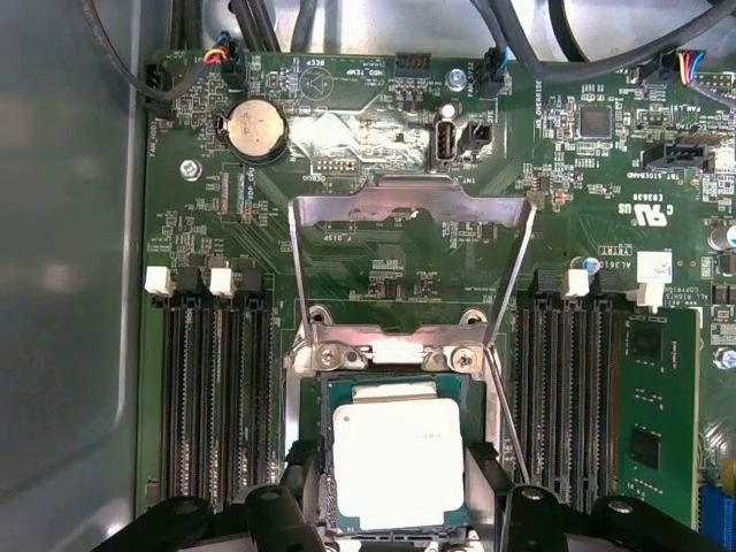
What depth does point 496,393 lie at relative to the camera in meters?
0.161

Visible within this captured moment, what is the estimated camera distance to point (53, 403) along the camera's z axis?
120 millimetres

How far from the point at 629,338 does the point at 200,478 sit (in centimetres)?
15.5

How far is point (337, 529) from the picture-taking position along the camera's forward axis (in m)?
0.160

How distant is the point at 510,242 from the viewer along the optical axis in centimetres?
16.4

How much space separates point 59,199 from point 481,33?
0.526 feet

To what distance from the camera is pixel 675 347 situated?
0.135m

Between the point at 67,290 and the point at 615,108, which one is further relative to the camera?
the point at 615,108

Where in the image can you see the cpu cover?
[409, 205]

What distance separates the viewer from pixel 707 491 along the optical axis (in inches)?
6.31

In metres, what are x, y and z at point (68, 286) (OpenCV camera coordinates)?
(-0.082, 0.002, 0.125)

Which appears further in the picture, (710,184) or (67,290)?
(710,184)

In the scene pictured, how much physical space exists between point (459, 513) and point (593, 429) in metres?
0.056

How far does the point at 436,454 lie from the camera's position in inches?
5.98

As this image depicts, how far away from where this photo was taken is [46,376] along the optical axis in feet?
0.384

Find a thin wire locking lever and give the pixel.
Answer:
(507, 415)

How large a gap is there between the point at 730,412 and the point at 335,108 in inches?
7.12

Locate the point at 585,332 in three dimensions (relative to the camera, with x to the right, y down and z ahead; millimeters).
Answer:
(78, 18, 160)
